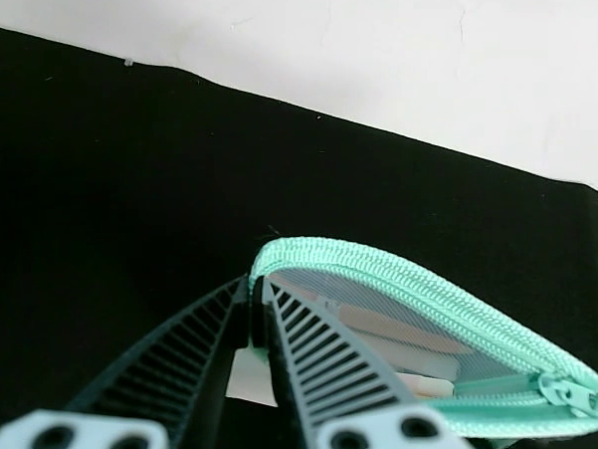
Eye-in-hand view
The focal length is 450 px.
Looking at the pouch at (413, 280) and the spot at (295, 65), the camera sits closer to the pouch at (413, 280).
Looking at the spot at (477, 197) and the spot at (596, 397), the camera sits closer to the spot at (596, 397).
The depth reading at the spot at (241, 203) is 27.1cm.
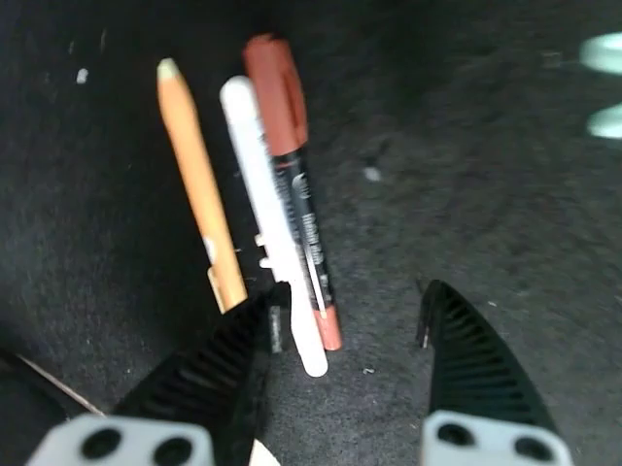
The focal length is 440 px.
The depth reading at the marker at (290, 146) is 18.1cm.
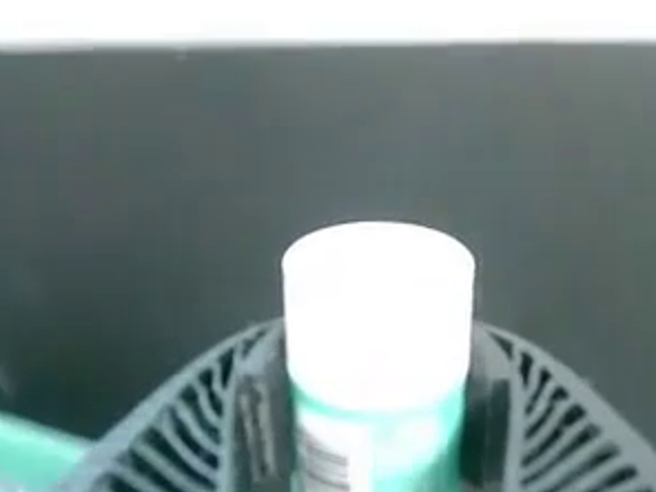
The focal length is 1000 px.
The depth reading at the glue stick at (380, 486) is 12.4cm.
